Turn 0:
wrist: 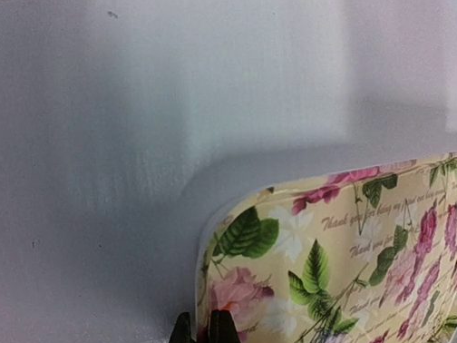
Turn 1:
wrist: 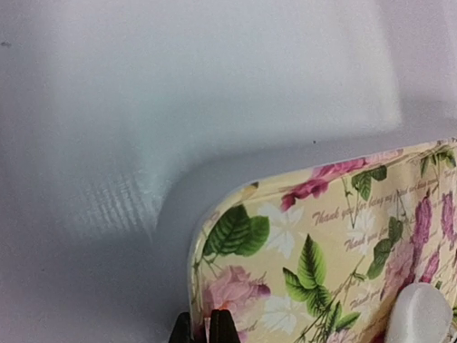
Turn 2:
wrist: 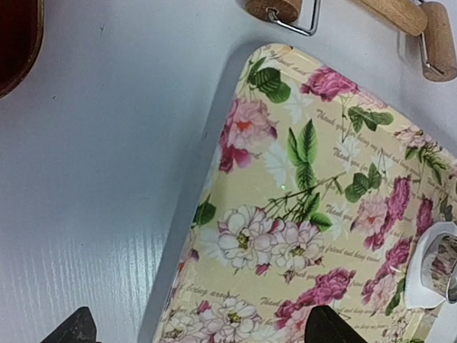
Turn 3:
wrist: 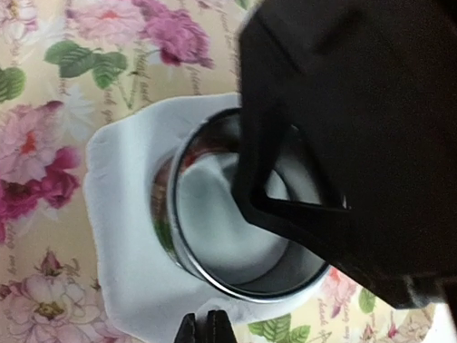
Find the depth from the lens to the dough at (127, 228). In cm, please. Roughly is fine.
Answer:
Approximately 10 cm.
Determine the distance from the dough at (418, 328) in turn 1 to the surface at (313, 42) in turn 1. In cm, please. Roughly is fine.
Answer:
Approximately 18 cm.
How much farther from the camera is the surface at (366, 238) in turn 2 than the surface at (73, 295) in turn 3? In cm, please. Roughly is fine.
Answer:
11 cm.
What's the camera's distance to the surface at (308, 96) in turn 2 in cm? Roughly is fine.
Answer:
Approximately 18 cm.
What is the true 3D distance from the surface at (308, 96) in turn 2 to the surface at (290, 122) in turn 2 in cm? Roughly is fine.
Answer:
Approximately 2 cm.
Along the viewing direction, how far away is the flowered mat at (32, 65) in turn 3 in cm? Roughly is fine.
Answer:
Approximately 11 cm.
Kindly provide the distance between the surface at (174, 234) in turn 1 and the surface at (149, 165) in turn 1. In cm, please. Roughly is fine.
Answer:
Approximately 2 cm.
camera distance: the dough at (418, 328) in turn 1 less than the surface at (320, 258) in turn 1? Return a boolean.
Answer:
False
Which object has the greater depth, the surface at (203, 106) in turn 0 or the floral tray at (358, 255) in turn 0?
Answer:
The floral tray at (358, 255) in turn 0.
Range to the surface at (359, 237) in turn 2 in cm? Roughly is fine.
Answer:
Approximately 21 cm.
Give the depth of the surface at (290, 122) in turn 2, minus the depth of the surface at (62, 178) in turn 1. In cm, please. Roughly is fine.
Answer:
10 cm.
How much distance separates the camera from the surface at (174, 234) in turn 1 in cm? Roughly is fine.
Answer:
Approximately 9 cm.
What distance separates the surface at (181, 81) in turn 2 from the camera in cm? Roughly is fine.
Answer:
Approximately 15 cm.
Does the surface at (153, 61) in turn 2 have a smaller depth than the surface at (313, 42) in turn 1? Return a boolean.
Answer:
False
